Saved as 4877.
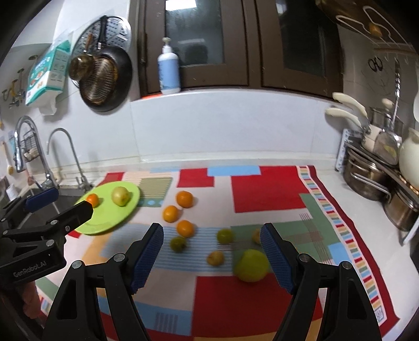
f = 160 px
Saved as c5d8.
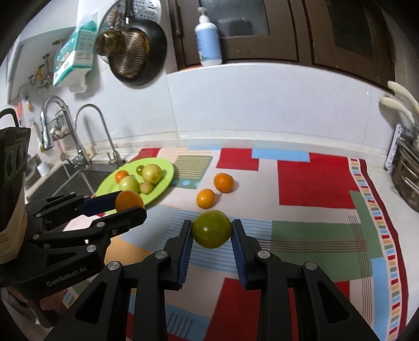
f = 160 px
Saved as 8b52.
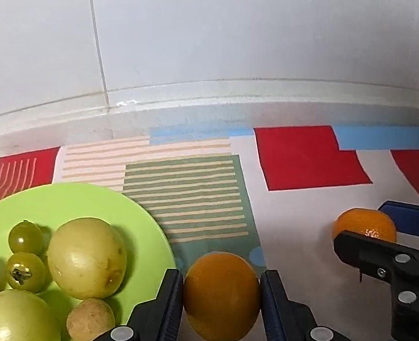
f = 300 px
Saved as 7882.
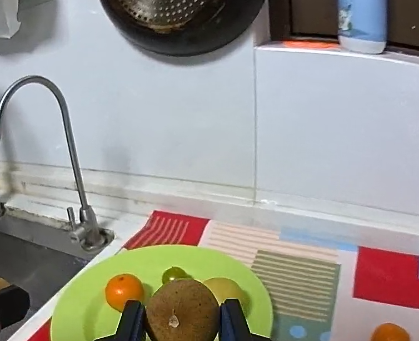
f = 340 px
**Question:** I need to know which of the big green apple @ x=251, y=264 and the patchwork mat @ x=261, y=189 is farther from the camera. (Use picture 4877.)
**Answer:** the patchwork mat

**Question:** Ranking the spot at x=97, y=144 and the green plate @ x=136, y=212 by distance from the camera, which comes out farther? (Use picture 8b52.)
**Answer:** the spot at x=97, y=144

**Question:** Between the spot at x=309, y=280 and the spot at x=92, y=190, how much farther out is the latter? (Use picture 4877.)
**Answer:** 352mm

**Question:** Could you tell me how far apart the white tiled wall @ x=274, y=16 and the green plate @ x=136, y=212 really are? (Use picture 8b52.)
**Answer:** 216mm

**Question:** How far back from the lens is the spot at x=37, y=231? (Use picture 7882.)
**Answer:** 514mm

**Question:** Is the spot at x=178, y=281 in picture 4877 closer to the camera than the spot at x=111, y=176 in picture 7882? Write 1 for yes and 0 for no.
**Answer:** 1

